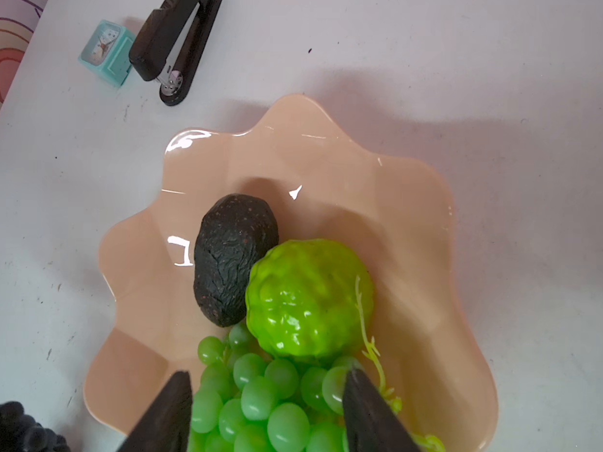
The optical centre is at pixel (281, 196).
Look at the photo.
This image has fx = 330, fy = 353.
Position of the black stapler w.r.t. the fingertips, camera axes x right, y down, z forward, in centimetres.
[-8.7, -21.9, 24.3]
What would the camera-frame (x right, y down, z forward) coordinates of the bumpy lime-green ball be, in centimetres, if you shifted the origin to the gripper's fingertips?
[1.9, -0.3, 6.9]
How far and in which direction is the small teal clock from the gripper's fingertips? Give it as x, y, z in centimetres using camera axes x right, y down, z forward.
[-19.6, -22.0, 30.0]
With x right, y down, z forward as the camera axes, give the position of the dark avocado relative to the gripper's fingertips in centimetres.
[-2.1, -1.8, 11.3]
